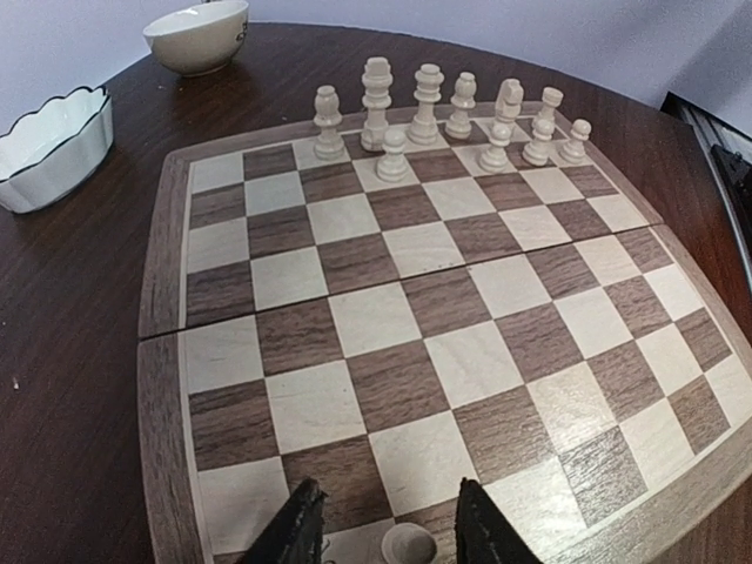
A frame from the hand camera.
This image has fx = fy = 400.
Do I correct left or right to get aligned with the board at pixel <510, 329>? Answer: right
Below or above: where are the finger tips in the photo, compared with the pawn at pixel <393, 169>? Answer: below
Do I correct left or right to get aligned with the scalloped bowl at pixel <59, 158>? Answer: left
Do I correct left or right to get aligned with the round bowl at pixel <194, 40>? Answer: left
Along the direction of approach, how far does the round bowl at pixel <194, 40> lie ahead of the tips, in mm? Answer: 301 millimeters
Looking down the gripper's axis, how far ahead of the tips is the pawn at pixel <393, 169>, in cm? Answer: 14.4 centimeters
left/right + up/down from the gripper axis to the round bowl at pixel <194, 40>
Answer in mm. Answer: left: 188 millimeters / up: 186 millimeters
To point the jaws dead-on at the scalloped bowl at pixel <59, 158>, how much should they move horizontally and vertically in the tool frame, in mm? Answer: left: 240 millimeters / up: 91 millimeters
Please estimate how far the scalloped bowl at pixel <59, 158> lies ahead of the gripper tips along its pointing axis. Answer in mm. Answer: 163 millimeters
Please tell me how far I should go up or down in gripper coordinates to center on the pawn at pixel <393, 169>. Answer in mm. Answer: up: 64 millimeters
